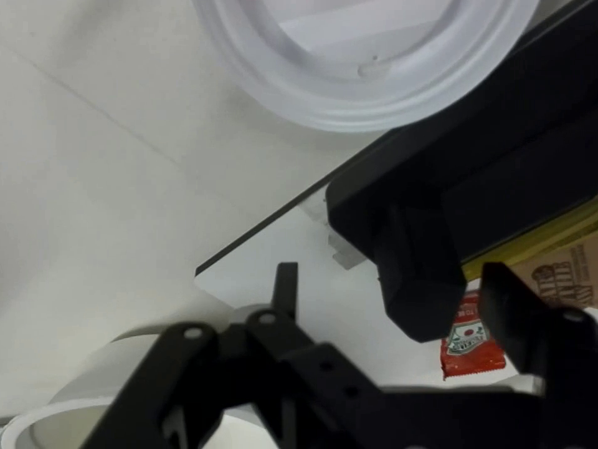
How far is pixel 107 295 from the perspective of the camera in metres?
0.237

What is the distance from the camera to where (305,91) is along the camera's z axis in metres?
0.145

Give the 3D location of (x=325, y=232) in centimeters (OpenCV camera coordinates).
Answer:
(1.2, 0.4, 20.6)

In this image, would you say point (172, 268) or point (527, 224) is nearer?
point (527, 224)

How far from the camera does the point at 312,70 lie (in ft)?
0.474

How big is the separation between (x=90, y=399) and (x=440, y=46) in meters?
0.194

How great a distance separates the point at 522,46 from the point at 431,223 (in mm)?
62

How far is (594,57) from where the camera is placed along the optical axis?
129mm

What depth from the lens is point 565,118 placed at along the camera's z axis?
0.142 m

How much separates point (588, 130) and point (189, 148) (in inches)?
5.41

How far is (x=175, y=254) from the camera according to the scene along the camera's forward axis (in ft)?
0.709

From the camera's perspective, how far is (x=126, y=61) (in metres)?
0.150

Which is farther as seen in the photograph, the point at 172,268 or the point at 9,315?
the point at 9,315

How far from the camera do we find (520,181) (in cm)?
15.9

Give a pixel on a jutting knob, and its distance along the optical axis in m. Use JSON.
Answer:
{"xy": [417, 217], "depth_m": 0.155}

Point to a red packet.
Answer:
[468, 349]

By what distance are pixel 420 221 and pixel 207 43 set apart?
91 mm

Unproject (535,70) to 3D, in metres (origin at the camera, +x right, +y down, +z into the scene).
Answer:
(0.069, -0.045, 0.133)

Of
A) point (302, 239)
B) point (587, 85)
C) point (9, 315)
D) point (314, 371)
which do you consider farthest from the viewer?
point (9, 315)
